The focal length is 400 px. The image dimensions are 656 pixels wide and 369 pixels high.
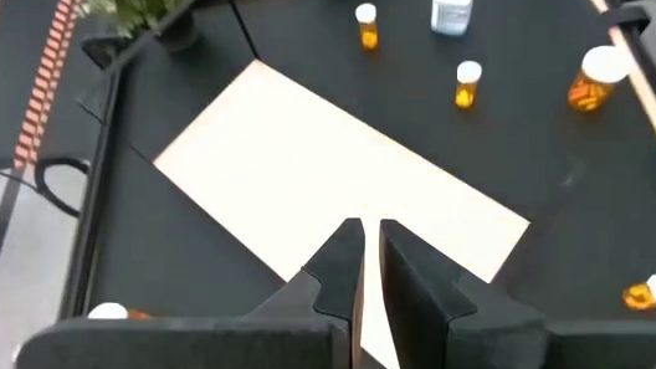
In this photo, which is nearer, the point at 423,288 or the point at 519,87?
the point at 423,288

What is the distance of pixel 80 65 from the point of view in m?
1.935

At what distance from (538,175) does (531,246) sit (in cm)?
8.7

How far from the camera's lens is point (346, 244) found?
8.9 cm

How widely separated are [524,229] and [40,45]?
249.1 cm

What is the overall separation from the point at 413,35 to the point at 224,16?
1.054 feet

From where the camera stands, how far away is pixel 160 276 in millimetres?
498

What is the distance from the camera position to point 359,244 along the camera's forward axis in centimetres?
8.9

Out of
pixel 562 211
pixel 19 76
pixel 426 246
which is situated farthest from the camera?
pixel 19 76

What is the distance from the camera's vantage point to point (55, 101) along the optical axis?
1855 mm

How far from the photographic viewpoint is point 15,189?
5.537ft

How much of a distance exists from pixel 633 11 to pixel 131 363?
70.2cm

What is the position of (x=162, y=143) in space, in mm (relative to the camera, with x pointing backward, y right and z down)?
(-583, -241, -60)

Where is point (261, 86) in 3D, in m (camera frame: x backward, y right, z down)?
(-0.533, -0.088, -0.131)

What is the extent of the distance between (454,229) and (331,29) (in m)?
0.377

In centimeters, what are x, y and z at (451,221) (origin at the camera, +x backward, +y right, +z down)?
(-41.3, 12.7, 3.8)

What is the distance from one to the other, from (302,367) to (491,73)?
56.8cm

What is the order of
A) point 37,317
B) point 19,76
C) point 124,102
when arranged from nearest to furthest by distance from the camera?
1. point 124,102
2. point 37,317
3. point 19,76

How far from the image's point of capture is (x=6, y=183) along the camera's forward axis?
171.3 cm

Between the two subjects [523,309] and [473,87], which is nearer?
[523,309]

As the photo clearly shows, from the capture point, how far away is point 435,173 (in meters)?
0.438

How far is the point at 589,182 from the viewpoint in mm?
451

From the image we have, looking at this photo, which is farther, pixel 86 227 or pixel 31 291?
pixel 31 291
